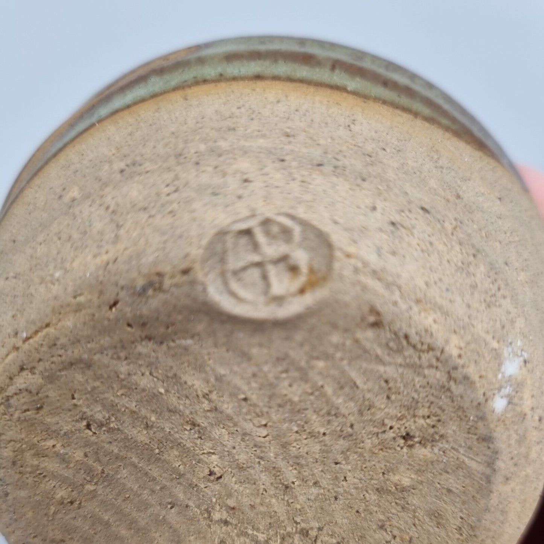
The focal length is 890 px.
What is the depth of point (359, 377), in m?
0.11
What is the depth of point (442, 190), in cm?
11.4
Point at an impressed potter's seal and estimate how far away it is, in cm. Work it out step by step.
Position in the image: (267, 266)
Edge pixels: (204, 275), (331, 257)
Apparent span = sqrt((331 - 204)^2 + (275 - 257)^2) = 128 px
Actual span ≈ 1.5 cm
Depth = focal length * actual span / apparent span = 890 * 1.5 / 128 = 10.4 cm
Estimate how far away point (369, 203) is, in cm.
10.8
